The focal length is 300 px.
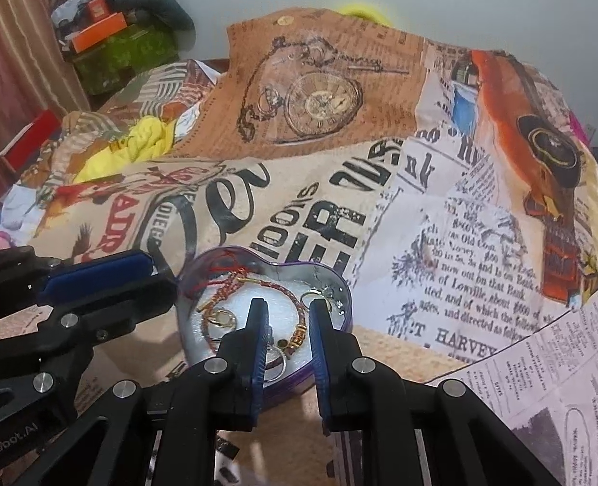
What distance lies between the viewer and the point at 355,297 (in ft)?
0.64

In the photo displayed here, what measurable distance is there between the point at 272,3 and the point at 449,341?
1.46 metres

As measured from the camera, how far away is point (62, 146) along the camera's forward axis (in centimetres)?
63.5

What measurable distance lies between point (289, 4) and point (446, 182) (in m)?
1.27

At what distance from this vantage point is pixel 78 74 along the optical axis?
110.4cm

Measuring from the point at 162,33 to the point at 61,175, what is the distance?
112.2 centimetres

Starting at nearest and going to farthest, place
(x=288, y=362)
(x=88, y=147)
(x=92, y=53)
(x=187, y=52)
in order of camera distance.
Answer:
(x=288, y=362)
(x=88, y=147)
(x=92, y=53)
(x=187, y=52)

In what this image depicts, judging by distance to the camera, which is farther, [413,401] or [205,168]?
[205,168]

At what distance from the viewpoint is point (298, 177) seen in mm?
276

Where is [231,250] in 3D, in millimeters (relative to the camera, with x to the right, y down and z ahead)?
(-43, 5, 187)

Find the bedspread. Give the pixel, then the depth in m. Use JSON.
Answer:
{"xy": [461, 231], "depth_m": 0.209}

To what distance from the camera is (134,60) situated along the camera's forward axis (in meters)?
1.09

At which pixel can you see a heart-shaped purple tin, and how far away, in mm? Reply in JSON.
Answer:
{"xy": [344, 298], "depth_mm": 163}

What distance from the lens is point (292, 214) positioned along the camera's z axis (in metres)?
0.23

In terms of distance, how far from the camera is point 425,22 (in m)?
0.89

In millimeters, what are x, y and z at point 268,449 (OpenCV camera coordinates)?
(-15, 112, 132)

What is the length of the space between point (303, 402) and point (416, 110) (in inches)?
14.56

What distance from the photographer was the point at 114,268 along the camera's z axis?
114 mm

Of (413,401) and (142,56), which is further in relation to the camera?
(142,56)
